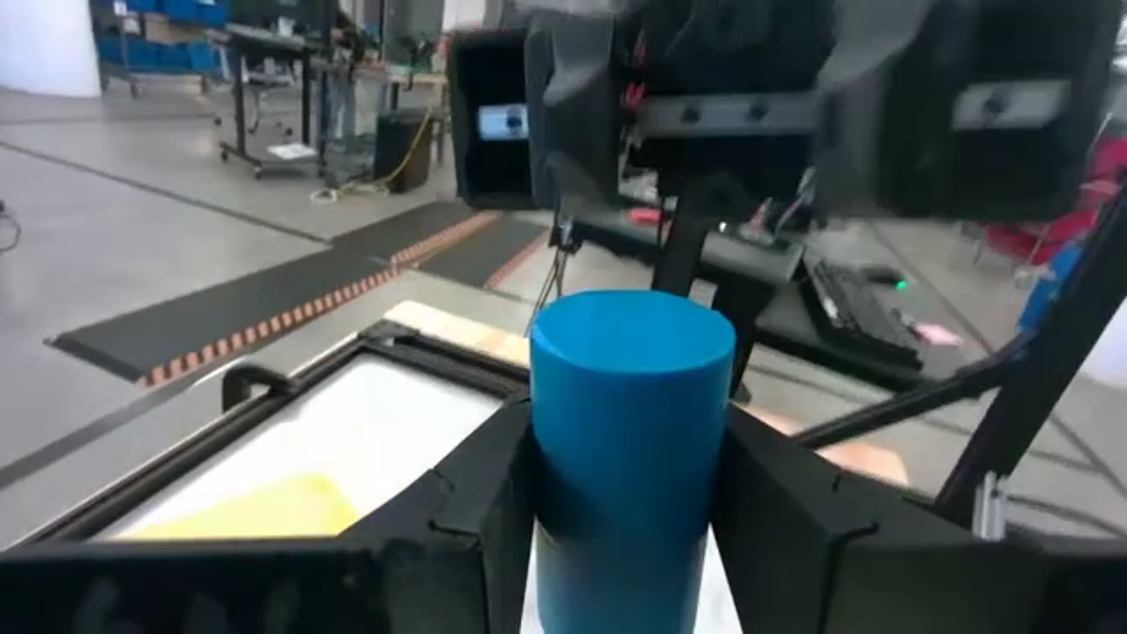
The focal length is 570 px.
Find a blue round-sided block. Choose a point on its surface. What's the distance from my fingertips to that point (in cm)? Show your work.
Where the fingertips would meet: at (621, 422), depth ≈ 11.0 cm
Blue round-sided block: at (629, 423), depth ≈ 6.9 cm
Forward = object depth − fingertip depth = 6.9 − 11.0 = -4.1 cm
Right of the fingertips ≈ -0.3 cm
Down from the fingertips ≈ -0.7 cm
Total distance = √(forward² + right² + down²) = √((-4.1)² + (-0.3)² + (-0.7)²) = 4.2 cm
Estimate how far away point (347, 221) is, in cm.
347.8
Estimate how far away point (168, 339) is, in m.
2.074
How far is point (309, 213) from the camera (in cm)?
346.9
